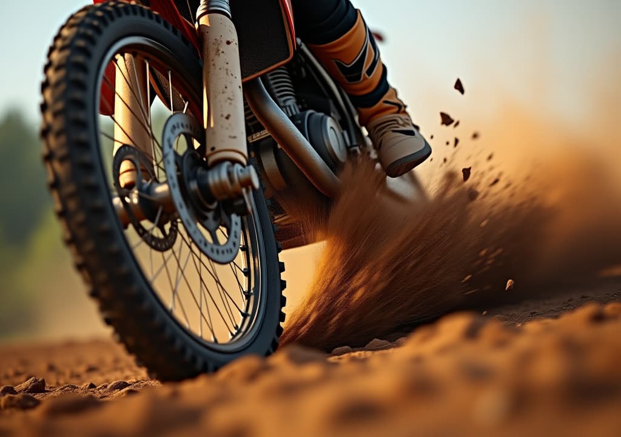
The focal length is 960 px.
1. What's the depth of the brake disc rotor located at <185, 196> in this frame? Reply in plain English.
Approximately 5.2ft.
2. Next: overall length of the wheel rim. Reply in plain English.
Maybe 2.0ft.
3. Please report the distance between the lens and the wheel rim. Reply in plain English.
Its depth is about 5.7ft.
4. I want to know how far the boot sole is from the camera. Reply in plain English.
7.0ft.
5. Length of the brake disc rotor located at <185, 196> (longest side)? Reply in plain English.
Around 0.9ft, longest side.
